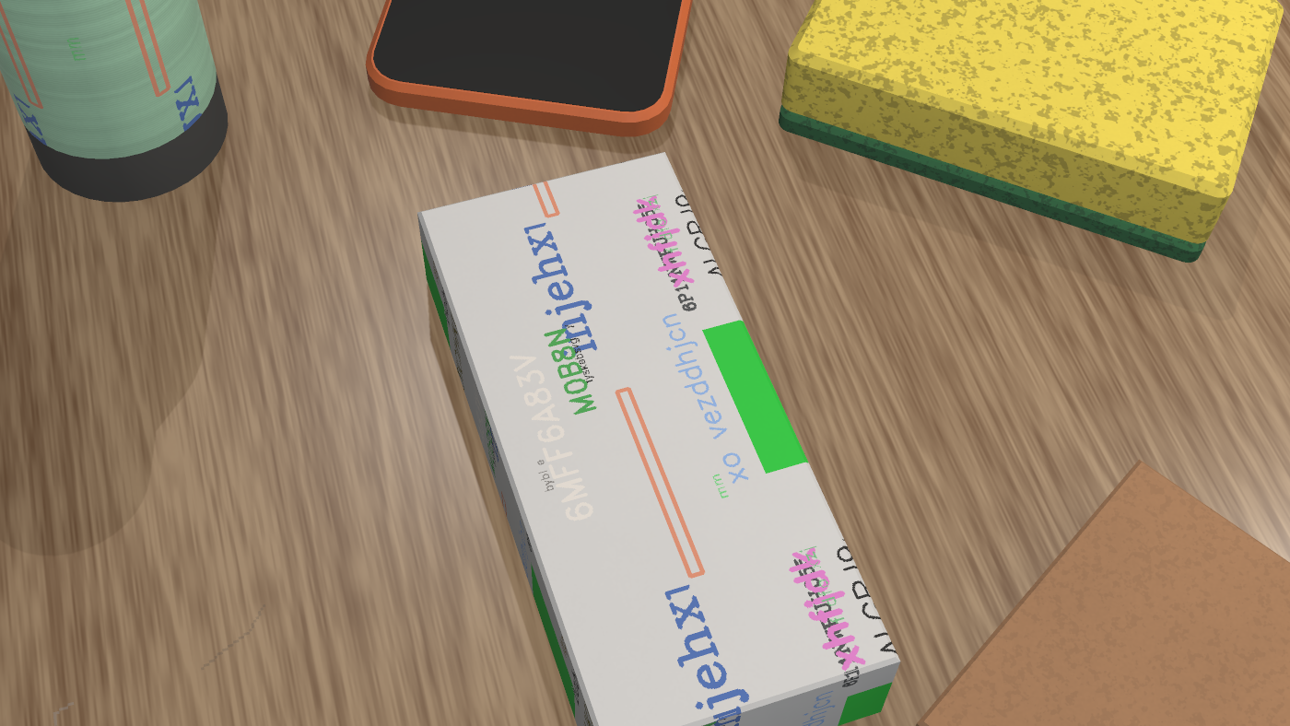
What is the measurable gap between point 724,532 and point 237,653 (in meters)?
0.10

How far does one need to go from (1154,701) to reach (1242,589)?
30 mm

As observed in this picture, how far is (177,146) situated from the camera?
36.4 cm

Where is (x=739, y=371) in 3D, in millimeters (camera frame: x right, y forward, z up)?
(19, 319, -2)

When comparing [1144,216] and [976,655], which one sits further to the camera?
[1144,216]

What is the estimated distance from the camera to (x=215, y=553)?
32.1cm

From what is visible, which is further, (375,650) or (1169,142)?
(1169,142)

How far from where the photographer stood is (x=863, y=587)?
293 millimetres

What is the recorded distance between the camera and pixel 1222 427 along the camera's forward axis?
0.34 metres

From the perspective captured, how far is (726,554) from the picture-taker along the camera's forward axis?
29.6 centimetres

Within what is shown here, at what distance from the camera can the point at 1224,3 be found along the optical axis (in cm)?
37.9

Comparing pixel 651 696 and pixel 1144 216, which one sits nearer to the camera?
pixel 651 696

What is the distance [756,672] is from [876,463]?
0.227ft

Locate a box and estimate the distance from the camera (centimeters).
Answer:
[649,462], 30.7 centimeters

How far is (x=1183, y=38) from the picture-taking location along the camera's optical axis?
37.2cm

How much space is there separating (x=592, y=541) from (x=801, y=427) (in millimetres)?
64

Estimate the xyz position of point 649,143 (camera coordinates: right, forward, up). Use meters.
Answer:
(0.001, 0.384, 0.052)

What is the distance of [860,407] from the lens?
0.34 meters
